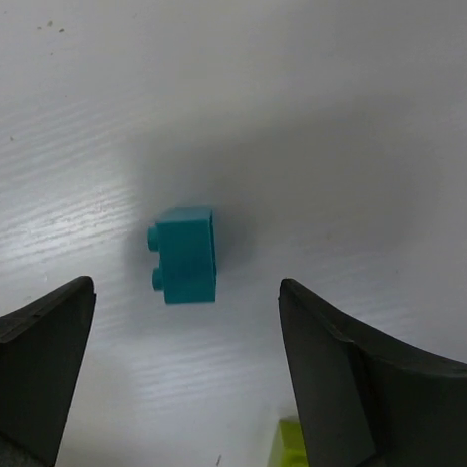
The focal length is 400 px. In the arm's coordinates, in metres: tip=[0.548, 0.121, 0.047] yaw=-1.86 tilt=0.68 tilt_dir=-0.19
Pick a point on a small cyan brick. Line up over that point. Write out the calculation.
Small cyan brick: at (187, 268)
Where the gripper would land: (184, 287)
Error right in the image ≈ 0.002 m
Error up in the image ≈ 0.008 m
Image right, in the arm's axes = (cos(yaw), sin(yaw)) = (cos(-1.86), sin(-1.86)) = (-0.285, -0.958)
Image up, in the arm's axes = (-sin(yaw), cos(yaw)) = (0.958, -0.285)
Move = error right × image right + error up × image up = 0.002 × (-0.285, -0.958) + 0.008 × (0.958, -0.285) = (0.007, -0.004) m
Goal = tip + move = (0.548, 0.121) + (0.007, -0.004) = (0.555, 0.117) m
Distance to move = √(0.007² + (-0.004)²) = 0.008 m
Lined up already (within 0.02 m)? 0.008 < 0.02, so yes
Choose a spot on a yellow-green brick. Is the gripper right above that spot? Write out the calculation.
Yellow-green brick: at (291, 455)
Where the gripper would land: (184, 287)
Error right in the image ≈ 0.045 m
Error up in the image ≈ -0.082 m
Image right, in the arm's axes = (cos(yaw), sin(yaw)) = (cos(-1.86), sin(-1.86)) = (-0.285, -0.958)
Image up, in the arm's axes = (-sin(yaw), cos(yaw)) = (0.958, -0.285)
Move = error right × image right + error up × image up = 0.045 × (-0.285, -0.958) + (-0.082) × (0.958, -0.285) = (-0.091, -0.020) m
Goal = tip + move = (0.548, 0.121) + (-0.091, -0.020) = (0.457, 0.101) m
Distance to move = √((-0.091)² + (-0.020)²) = 0.093 m
Lined up (within 0.02 m)? 0.093 ≥ 0.02, so no
